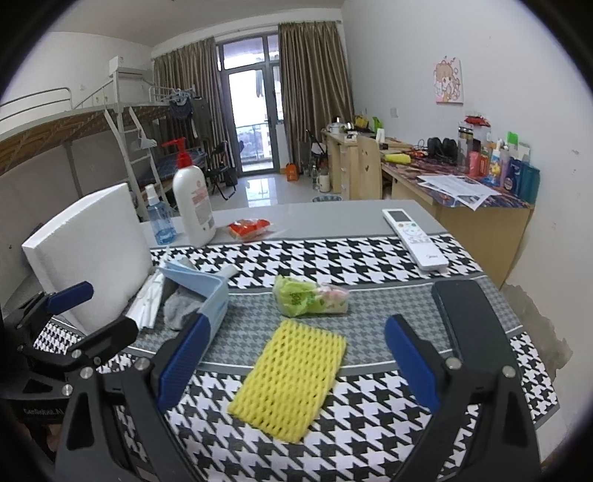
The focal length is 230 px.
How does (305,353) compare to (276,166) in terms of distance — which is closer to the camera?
(305,353)

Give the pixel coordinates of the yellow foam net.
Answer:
[291, 378]

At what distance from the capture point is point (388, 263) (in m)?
0.306

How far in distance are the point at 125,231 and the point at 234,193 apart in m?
2.944

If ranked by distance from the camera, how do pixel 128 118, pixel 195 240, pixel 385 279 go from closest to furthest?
pixel 385 279
pixel 195 240
pixel 128 118

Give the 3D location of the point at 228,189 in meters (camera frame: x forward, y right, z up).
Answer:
(3.216, -1.021, 0.939)

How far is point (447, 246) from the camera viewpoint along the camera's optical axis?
12.78 inches

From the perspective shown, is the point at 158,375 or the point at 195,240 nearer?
the point at 158,375

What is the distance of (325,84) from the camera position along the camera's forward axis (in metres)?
2.832

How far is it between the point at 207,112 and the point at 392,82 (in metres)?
2.796

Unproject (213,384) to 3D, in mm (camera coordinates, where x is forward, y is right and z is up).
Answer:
(174, -77, -123)

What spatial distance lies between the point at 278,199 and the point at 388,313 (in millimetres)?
2542

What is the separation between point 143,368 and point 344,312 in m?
0.202

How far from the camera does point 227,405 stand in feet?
0.515

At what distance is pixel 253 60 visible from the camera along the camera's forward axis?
273.8 cm

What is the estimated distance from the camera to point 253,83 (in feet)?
9.769

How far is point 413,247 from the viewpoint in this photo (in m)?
0.300

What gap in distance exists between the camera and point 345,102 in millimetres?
2952
